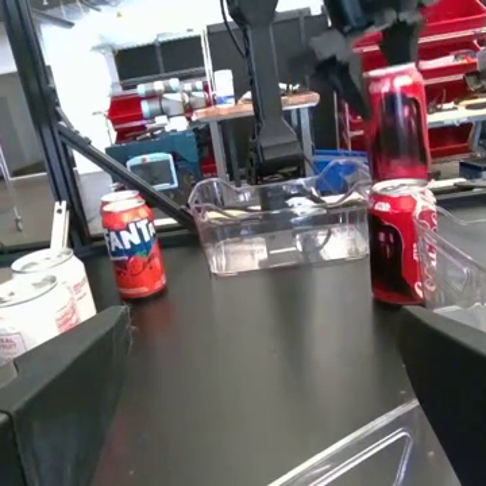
**Question:** Report fingertip-to-red Coca-Cola can at (401, 201) range.
Options: 72.0 centimeters | 37.1 centimeters | 19.1 centimeters
**Answer:** 37.1 centimeters

